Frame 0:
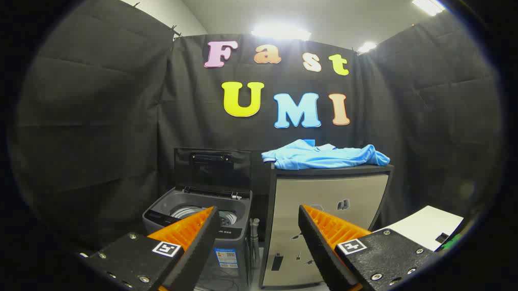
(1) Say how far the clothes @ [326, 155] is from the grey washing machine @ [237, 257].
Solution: 49.4 cm
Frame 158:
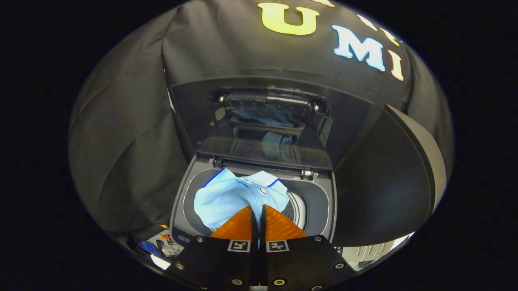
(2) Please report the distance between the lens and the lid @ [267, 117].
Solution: 21.4 cm
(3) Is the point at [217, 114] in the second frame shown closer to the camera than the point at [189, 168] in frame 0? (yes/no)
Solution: Yes
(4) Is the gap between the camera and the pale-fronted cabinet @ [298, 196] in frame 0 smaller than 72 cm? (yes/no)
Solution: Yes
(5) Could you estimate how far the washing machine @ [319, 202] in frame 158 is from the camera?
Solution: 28.6 cm
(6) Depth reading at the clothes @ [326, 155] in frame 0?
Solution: 46.0 cm
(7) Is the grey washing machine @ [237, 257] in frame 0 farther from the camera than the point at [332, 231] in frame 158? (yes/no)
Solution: Yes
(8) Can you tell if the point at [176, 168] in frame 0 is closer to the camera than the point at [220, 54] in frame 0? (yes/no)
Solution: Yes
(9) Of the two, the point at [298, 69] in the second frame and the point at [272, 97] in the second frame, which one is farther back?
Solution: The point at [298, 69] in the second frame
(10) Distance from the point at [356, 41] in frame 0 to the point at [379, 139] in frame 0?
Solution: 268.8 cm
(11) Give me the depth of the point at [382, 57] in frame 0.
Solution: 94.5 cm
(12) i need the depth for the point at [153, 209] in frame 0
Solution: 50.9 cm
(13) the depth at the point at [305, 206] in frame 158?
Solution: 32.8 cm
